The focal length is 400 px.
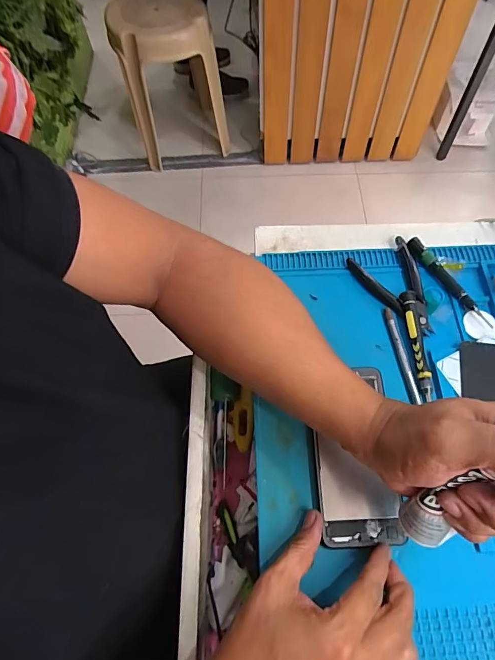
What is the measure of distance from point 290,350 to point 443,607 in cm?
24.5

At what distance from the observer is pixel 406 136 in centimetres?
162.1

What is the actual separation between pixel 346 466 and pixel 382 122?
1.49 metres

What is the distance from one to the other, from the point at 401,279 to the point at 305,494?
10.40 inches

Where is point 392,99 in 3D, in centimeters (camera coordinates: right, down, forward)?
(51.9, -81.3, 143.1)

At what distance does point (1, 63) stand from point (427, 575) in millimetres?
1305

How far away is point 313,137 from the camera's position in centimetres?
161.7

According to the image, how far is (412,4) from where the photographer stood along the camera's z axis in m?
1.10

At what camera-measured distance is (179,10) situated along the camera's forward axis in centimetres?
144.9

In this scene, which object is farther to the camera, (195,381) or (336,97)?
(336,97)

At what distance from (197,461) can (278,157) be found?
5.394ft

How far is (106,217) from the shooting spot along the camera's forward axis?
12.22 inches

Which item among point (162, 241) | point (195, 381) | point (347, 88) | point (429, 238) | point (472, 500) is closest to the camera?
point (472, 500)

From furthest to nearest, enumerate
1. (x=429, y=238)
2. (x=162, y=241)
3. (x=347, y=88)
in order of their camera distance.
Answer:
(x=347, y=88)
(x=429, y=238)
(x=162, y=241)

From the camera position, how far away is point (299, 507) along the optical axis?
344mm

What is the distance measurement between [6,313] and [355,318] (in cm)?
32.7

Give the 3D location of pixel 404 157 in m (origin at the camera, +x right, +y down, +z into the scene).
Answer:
(0.658, -0.714, 1.667)

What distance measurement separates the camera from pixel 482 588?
307 millimetres

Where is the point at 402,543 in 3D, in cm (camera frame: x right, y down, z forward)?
(13.2, 18.1, 32.1)

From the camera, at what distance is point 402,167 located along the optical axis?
1.66 metres

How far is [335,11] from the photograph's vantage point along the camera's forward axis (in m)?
1.21

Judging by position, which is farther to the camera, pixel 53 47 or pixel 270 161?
pixel 270 161

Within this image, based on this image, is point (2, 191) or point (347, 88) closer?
point (2, 191)
